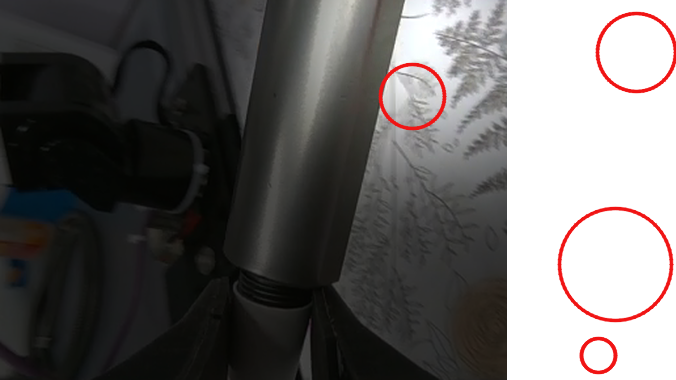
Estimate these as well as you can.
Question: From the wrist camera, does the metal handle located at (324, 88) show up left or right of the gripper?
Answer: Right

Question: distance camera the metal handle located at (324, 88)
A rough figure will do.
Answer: 11 centimetres

